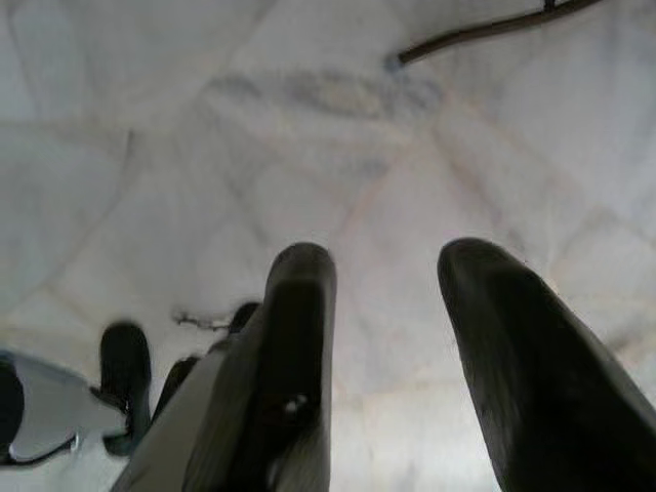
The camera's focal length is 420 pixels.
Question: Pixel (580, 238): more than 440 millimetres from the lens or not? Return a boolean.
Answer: True

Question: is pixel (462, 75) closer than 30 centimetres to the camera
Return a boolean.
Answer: False

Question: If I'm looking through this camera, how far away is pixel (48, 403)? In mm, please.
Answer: Estimated at 357 millimetres.

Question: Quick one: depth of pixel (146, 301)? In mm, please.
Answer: 642 millimetres or so.

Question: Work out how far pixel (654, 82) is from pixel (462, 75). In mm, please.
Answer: Roughly 341 millimetres.

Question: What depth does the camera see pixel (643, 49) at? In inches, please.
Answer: It's 29 inches away.

